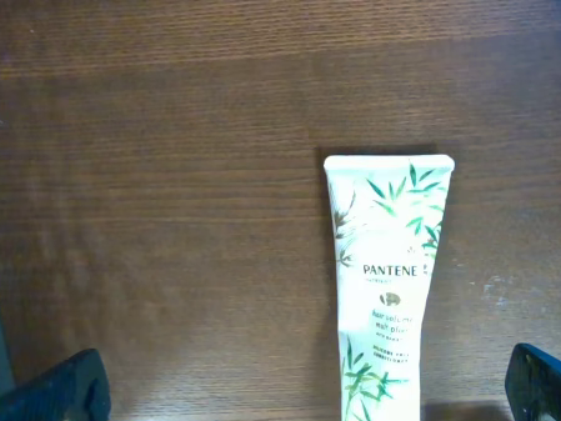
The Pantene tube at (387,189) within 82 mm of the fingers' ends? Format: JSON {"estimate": false}
